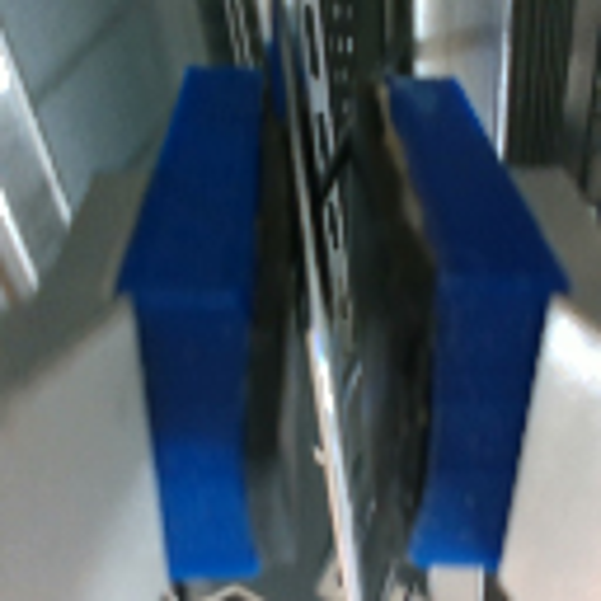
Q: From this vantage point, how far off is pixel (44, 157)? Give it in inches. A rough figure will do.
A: The depth is 5 inches.
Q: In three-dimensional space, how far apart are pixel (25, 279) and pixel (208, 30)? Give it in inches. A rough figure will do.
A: Somewhere around 3 inches.
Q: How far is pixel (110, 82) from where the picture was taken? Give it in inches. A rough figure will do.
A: Maybe 5 inches.
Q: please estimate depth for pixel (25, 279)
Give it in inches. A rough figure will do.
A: Looks like 5 inches.
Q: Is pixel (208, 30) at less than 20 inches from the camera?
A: Yes
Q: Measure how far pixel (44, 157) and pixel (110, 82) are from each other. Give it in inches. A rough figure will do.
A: Around 1 inch.
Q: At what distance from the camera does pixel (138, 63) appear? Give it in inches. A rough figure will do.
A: Roughly 6 inches.
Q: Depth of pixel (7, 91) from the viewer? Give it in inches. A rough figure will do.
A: Close to 4 inches.
